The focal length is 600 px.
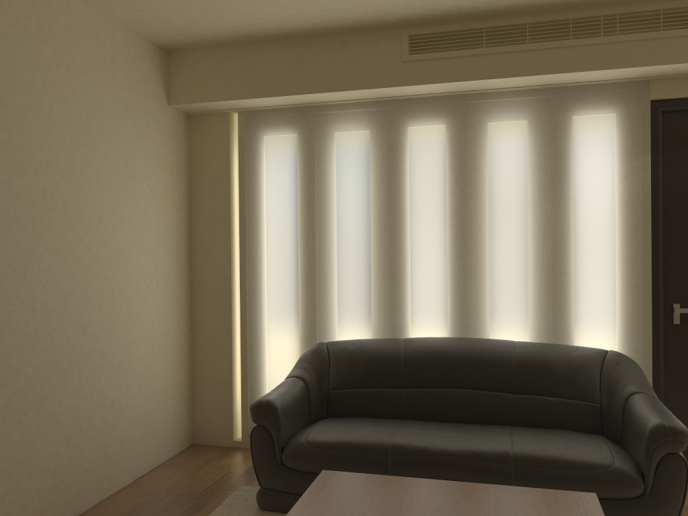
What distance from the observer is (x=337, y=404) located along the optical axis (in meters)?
3.93

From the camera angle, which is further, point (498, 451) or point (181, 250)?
point (181, 250)

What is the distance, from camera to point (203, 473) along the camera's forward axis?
4075 mm

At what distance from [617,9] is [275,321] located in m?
3.08

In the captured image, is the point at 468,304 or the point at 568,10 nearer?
the point at 568,10

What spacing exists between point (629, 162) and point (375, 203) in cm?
170

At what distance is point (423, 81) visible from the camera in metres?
3.93

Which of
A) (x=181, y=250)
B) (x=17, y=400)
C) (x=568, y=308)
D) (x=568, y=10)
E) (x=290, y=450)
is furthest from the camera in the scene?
(x=181, y=250)

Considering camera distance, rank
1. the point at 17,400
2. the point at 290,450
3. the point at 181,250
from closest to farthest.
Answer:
the point at 17,400 → the point at 290,450 → the point at 181,250

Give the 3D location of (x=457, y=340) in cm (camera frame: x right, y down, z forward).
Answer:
(75, 54, 391)

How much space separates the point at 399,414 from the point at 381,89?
7.07ft

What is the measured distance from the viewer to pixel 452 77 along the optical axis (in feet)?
12.7

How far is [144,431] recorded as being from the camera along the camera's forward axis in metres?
4.08

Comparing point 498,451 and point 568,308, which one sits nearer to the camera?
point 498,451

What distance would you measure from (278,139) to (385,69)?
0.99m

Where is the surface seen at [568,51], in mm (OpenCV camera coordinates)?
(1397, -1284, 3702)

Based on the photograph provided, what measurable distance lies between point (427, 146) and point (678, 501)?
8.47ft

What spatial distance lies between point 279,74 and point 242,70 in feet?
0.92

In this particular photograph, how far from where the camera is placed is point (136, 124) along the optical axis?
13.2 ft

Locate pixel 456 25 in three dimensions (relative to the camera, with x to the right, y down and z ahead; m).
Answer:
(0.73, -1.51, 3.86)

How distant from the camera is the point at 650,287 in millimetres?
3855

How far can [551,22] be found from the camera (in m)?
3.76

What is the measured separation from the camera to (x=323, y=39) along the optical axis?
161 inches
